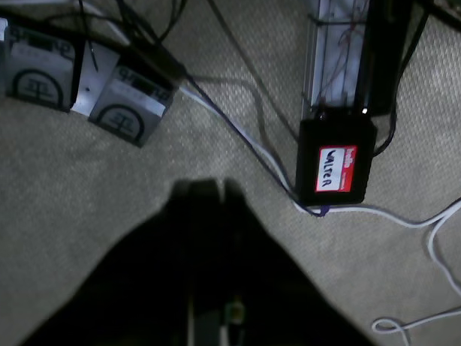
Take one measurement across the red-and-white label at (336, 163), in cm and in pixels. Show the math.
True size ≈ 6.8 cm
Endpoints: (333, 192), (339, 145)
Size in pixels = √((339 − 333)² + (192 − 145)²) = 47 px
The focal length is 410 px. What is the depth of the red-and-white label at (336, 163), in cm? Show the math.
Distance = focal length × true size ÷ size in pixels = 410 × 6.8 ÷ 47 = 59.3 cm
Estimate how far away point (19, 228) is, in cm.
71.9
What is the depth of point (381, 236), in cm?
74.4
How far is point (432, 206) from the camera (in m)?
0.70
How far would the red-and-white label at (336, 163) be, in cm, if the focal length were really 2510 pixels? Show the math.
Distance = focal length × true size ÷ size in pixels = 2510 × 6.8 ÷ 47 = 363.1 cm
